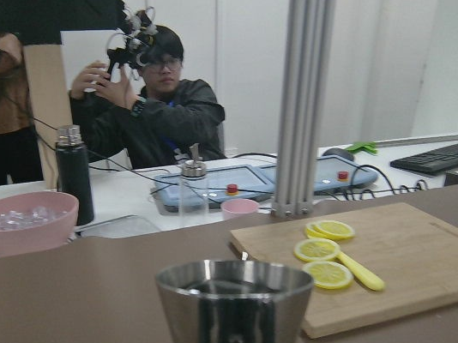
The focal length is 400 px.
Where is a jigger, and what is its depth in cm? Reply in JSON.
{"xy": [234, 312], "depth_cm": 13.9}
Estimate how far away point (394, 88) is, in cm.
239.1
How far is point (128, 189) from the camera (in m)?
1.171
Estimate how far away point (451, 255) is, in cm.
52.9
